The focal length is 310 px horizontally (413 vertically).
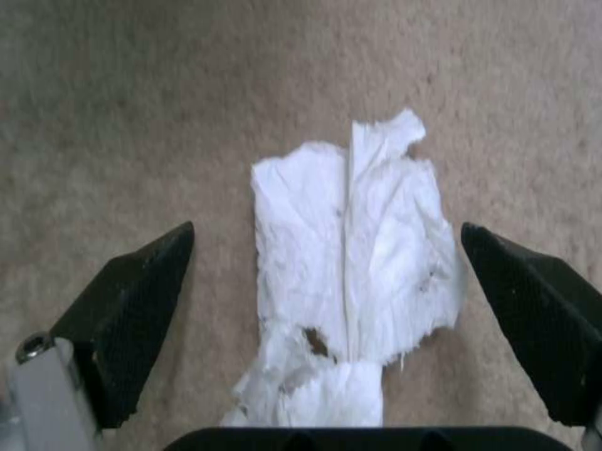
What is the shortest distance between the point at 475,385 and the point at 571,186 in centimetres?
10.9

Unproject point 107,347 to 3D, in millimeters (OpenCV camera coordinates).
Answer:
(-46, 21, 70)

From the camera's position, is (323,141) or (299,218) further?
(323,141)

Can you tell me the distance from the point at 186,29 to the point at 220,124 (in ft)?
0.162

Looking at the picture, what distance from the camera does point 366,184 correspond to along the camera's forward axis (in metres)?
0.131

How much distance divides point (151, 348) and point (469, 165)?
16.4 centimetres

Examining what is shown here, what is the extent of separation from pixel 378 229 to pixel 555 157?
5.06 inches

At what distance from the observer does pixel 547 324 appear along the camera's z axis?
3.25 inches

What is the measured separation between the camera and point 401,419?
0.125 m

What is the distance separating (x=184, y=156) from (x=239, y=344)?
0.071m

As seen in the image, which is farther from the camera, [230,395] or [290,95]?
[290,95]

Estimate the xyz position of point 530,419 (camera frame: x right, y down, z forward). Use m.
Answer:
(0.100, 0.064, 0.132)

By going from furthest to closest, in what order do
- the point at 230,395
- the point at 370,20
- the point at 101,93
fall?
the point at 370,20
the point at 101,93
the point at 230,395

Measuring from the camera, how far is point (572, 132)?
18.0 centimetres

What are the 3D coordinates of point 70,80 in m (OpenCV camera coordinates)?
(-0.114, -0.054, 0.147)

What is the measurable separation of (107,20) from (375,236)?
16.2cm

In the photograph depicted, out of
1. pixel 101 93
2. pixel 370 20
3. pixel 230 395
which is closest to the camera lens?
pixel 230 395

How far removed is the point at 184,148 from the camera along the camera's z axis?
0.476 feet

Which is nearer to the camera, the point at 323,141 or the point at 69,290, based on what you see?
the point at 69,290

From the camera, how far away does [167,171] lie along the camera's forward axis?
0.141 meters

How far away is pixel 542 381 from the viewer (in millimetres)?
85

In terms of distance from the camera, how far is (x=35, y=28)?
0.152 meters

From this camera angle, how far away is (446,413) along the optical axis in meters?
0.129
